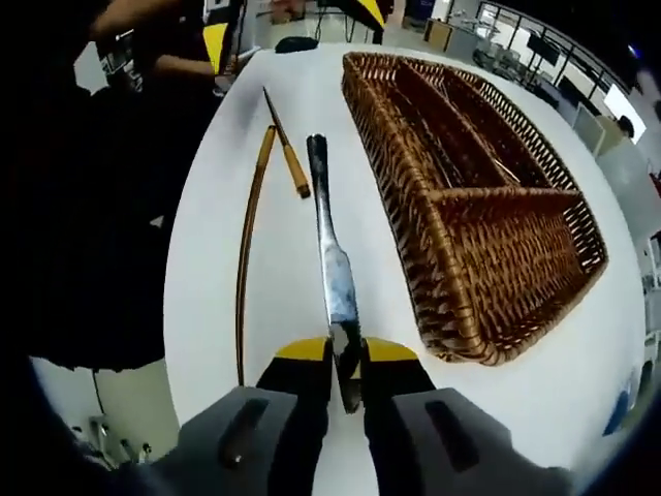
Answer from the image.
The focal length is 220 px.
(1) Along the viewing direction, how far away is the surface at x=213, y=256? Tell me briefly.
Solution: 14.5 cm or so.
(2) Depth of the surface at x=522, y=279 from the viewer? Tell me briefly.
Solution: Close to 13.8 cm.
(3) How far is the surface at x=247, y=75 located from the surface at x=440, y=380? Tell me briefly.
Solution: Estimated: 49.4 cm.
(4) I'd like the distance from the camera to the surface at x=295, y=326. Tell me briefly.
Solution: About 12.9 cm from the camera.
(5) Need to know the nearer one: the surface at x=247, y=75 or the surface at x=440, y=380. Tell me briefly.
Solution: The surface at x=440, y=380 is closer.
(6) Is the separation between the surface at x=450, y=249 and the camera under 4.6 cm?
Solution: no
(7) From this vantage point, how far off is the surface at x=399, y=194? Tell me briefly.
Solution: It's about 13.9 cm away.
